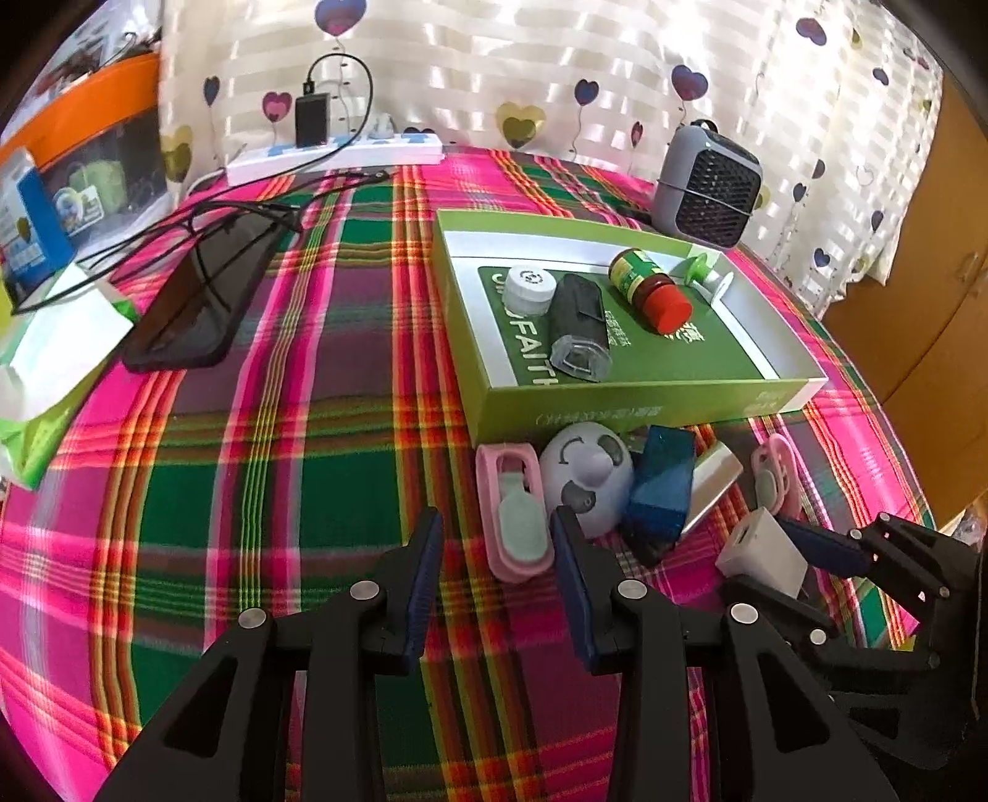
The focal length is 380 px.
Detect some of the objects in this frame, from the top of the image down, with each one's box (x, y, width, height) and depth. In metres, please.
- gray portable heater: [651, 125, 111, 124], 0.274 m
- white power strip: [227, 133, 217, 53], 0.337 m
- green cardboard box: [433, 210, 394, 235], 0.224 m
- black smartphone: [122, 212, 170, 161], 0.153 m
- white round container: [503, 266, 53, 51], 0.186 m
- white panda toy: [539, 421, 95, 118], 0.127 m
- blue box: [623, 426, 72, 116], 0.117 m
- pink plastic clip: [751, 433, 50, 86], 0.146 m
- pink plastic clip: [475, 444, 80, 140], 0.124 m

